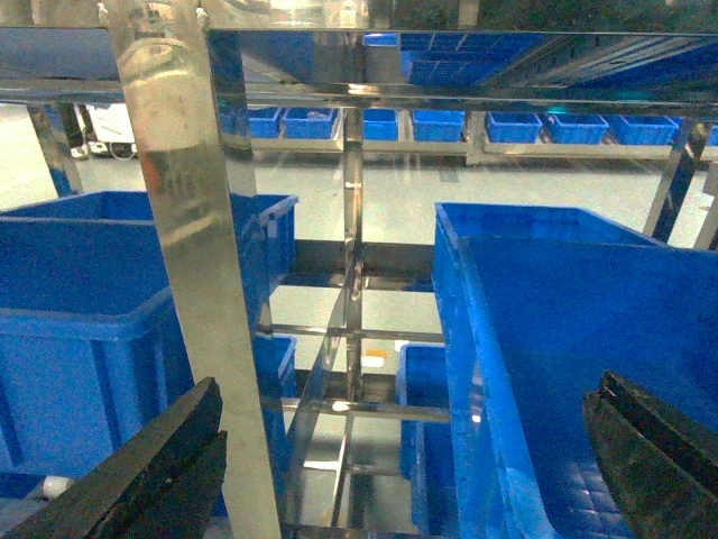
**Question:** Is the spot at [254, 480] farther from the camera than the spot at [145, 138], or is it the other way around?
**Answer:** the spot at [254, 480]

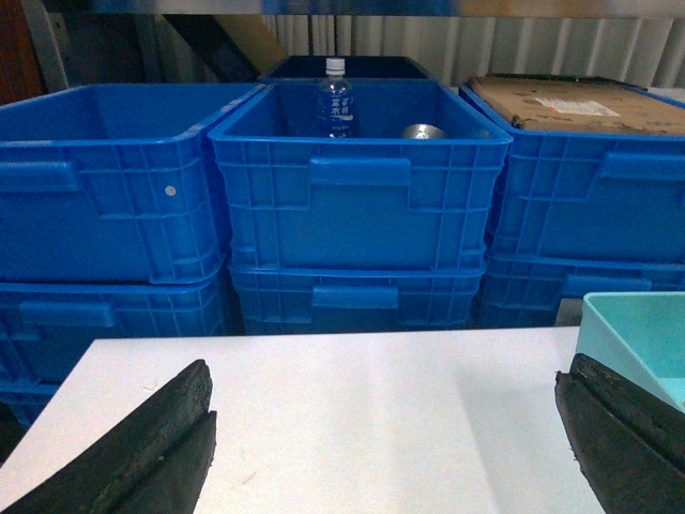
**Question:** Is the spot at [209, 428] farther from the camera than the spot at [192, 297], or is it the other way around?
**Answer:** the spot at [192, 297]

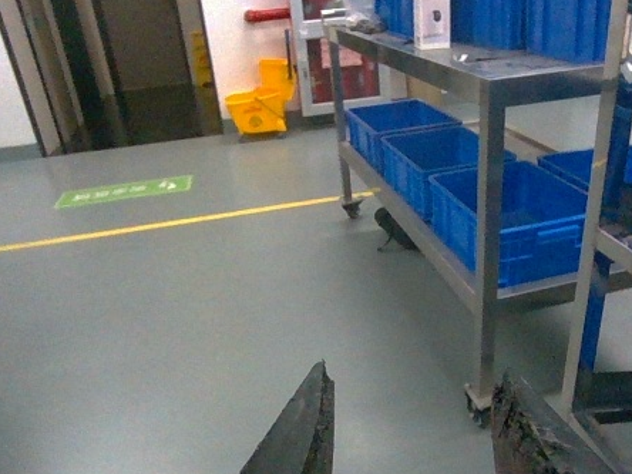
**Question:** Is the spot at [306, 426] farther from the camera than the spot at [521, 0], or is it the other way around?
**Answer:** the spot at [521, 0]

